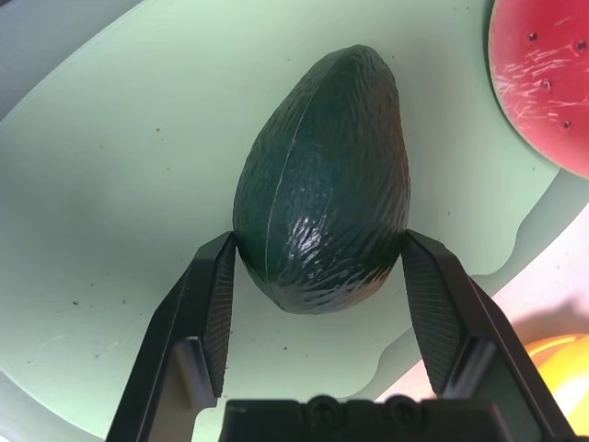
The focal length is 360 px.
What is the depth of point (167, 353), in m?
0.075
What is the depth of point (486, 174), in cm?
16.3
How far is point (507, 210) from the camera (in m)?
0.170
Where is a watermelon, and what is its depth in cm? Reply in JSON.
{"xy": [322, 204], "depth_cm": 9.9}
